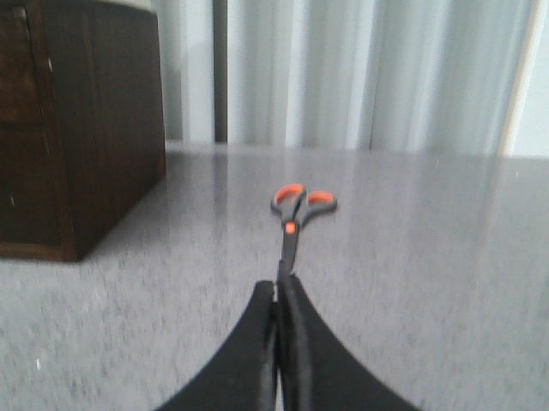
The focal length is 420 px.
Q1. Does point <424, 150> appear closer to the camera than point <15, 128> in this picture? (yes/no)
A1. no

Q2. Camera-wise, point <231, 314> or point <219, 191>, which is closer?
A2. point <231, 314>

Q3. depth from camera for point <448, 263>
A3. The camera is 0.395 m from point <448, 263>.

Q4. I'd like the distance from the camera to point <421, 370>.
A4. I'd estimate 0.265 m.

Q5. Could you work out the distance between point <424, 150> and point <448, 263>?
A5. It's about 0.436 m.

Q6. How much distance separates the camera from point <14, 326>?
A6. Its depth is about 0.288 m.

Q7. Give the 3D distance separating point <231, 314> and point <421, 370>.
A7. approx 0.132 m

